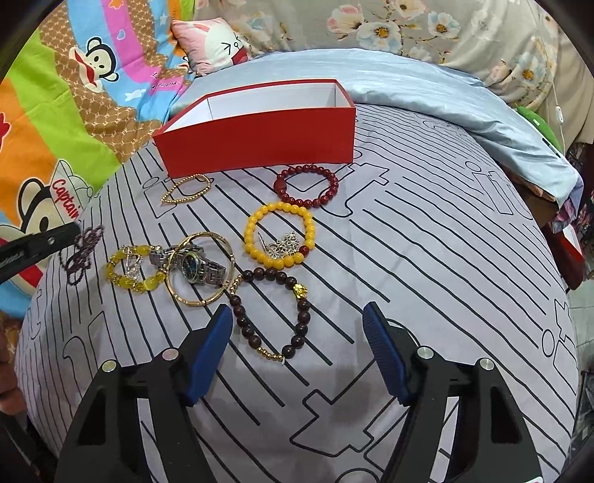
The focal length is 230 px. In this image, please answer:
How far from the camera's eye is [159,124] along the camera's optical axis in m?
0.415

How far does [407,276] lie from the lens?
0.491 ft

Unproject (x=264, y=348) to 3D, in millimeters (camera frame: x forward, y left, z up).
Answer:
(130, 21, -59)

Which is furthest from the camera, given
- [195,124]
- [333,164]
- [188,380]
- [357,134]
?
[357,134]

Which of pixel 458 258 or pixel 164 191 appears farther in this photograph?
pixel 164 191

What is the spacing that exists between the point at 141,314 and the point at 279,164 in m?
0.202

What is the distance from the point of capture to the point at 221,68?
0.729 m

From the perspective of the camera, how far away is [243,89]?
1.018 ft

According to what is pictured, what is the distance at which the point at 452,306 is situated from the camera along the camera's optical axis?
0.428ft

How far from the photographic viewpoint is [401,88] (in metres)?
0.377

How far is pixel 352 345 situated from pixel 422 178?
0.191m

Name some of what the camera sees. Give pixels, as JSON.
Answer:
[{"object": "brown bead bracelet", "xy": [245, 321]}, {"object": "gold bangle", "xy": [192, 302]}]

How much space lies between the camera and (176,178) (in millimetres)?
252

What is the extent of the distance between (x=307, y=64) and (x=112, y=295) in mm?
836

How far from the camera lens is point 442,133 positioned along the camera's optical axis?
293 millimetres

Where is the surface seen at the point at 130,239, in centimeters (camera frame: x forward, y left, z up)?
(19.7, 17.7, 1.1)

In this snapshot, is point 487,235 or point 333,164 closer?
point 487,235

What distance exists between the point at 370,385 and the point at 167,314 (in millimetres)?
144
